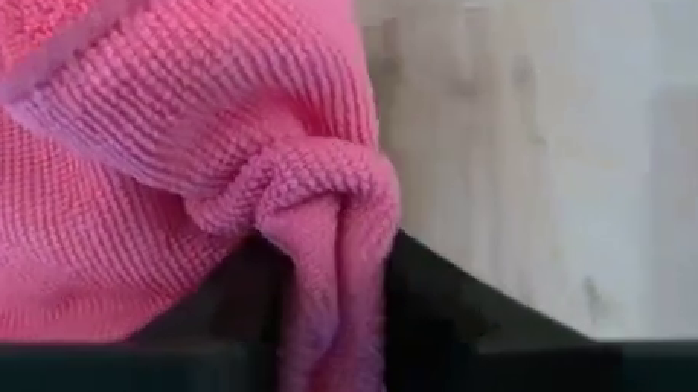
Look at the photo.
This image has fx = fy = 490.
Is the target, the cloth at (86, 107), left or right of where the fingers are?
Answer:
Left.
